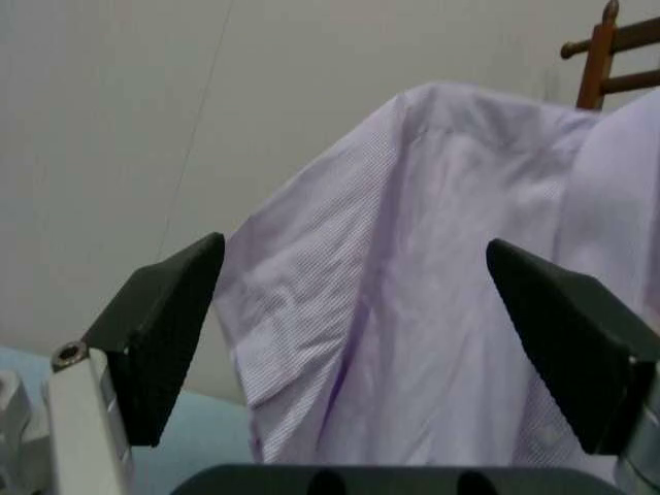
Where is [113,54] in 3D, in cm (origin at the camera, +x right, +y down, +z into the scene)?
(-27.6, -18.9, 43.0)

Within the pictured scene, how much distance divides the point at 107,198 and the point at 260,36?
278mm

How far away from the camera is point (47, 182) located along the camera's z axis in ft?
1.34

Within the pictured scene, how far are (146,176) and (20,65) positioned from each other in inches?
6.26

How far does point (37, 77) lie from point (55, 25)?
53 millimetres

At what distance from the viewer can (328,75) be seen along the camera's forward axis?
1.835 ft

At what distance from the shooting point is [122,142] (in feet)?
1.44

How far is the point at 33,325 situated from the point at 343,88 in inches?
20.12

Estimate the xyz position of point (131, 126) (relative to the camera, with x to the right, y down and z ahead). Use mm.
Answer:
(-261, -122, 444)

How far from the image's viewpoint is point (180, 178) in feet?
1.56

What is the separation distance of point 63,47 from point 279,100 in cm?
27.7

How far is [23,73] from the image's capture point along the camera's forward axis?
1.296ft

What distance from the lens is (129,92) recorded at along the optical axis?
440 millimetres

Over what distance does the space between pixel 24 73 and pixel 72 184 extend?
0.344 feet

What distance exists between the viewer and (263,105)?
51.8cm

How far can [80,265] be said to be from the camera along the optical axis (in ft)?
1.40

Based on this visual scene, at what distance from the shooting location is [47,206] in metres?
0.41

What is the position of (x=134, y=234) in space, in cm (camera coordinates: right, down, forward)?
(-26.2, -1.4, 45.3)
